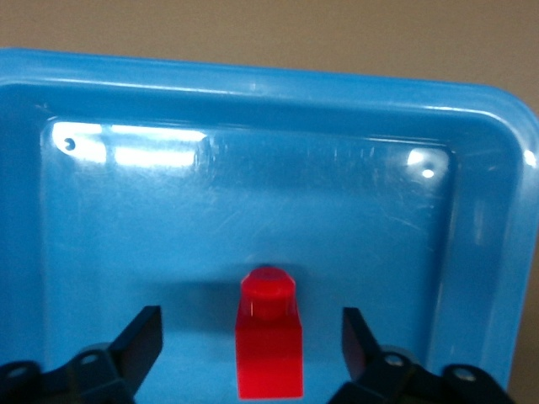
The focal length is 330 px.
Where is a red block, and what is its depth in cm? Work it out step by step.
Location: (270, 348)
Edge pixels: (235, 333), (302, 332)
Apparent size = √((302 - 235)² + (333 - 332)²) = 67 px
True size ≈ 3.0 cm
Distance = focal length · true size / apparent size = 330 · 3.0 / 67 = 14.8 cm
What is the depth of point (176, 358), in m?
0.183
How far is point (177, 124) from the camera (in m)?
0.162
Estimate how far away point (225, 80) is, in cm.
13.0
